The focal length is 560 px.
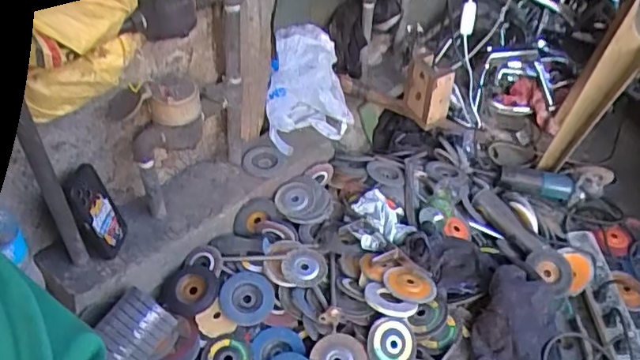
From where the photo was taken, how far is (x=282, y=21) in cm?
129.8

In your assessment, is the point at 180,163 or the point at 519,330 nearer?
the point at 519,330

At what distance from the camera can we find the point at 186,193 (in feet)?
3.70

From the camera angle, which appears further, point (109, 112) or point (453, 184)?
point (453, 184)

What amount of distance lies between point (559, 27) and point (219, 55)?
142.2cm

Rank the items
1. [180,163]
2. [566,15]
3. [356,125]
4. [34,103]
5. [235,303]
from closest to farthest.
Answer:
[34,103], [235,303], [180,163], [356,125], [566,15]

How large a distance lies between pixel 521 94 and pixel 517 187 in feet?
1.47

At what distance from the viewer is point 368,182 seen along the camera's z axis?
1.26 m

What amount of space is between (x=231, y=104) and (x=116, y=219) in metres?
0.30

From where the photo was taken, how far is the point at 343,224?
119.3 centimetres

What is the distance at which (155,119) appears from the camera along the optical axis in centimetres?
94.6

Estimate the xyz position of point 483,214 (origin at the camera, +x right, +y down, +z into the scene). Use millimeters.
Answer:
(376, 79, 1291)

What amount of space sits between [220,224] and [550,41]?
1.54 m

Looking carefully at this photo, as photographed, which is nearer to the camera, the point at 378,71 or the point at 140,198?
the point at 140,198

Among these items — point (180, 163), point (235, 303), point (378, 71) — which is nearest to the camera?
point (235, 303)

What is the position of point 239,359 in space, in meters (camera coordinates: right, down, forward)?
(-0.142, 0.318, 0.992)

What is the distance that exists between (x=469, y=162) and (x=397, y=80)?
0.30 metres

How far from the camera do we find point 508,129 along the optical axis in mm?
1630

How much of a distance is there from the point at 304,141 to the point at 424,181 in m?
0.30

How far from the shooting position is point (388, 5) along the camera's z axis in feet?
4.92

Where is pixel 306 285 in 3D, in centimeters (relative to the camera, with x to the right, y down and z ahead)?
(-2.6, 19.8, 105.4)

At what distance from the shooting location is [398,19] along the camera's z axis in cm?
148.7

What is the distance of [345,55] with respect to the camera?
4.906 feet
